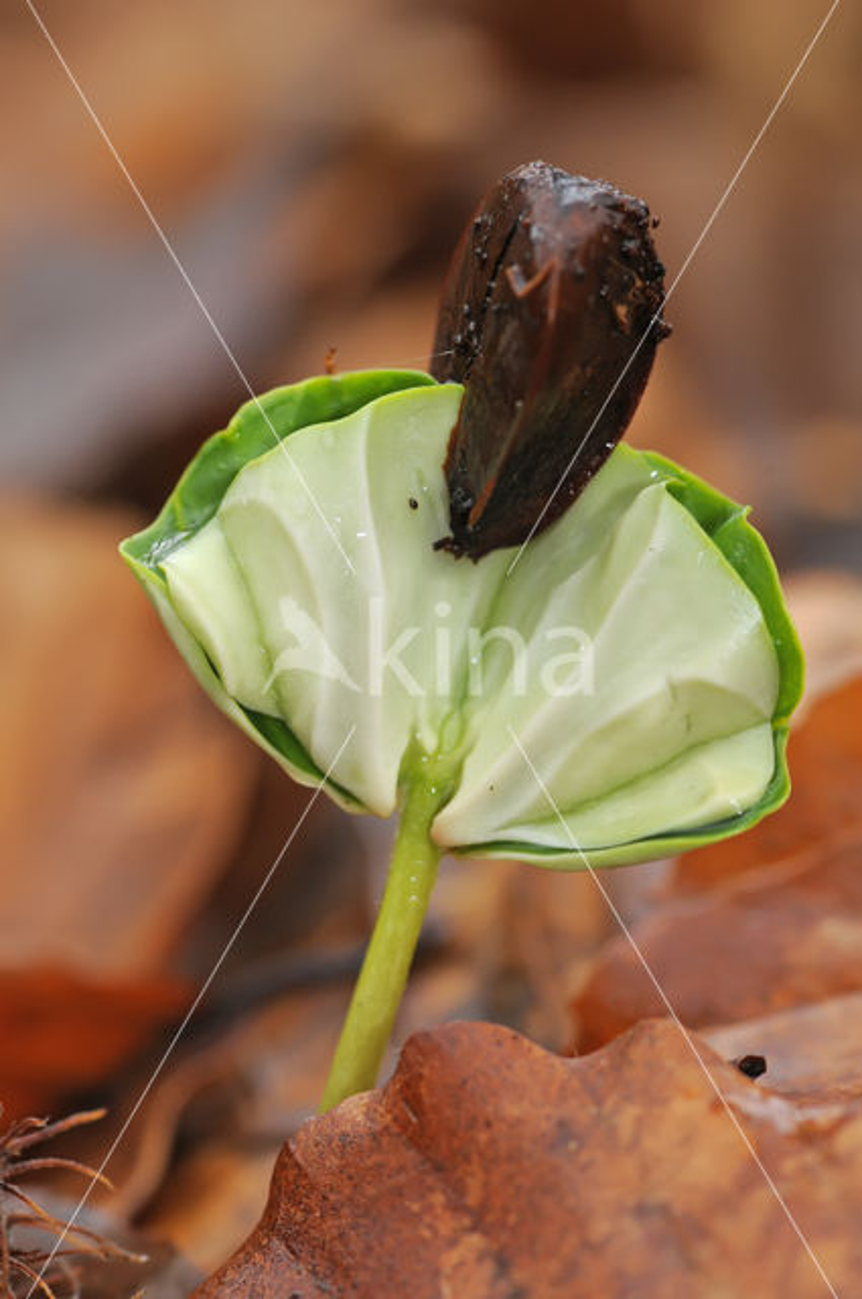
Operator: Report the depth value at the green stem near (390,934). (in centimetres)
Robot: The z-distance from the camera to the green stem near (390,934) is 9.7 centimetres.
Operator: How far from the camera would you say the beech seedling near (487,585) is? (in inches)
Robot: The camera is separated from the beech seedling near (487,585) by 3.9 inches.
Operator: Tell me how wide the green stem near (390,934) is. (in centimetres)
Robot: The green stem near (390,934) has a width of 0.2 centimetres.
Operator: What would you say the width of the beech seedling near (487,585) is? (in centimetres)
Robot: The true width of the beech seedling near (487,585) is 2.7 centimetres.
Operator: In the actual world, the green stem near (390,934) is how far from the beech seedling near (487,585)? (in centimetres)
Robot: As the crow flies, the green stem near (390,934) to the beech seedling near (487,585) is 1.6 centimetres.
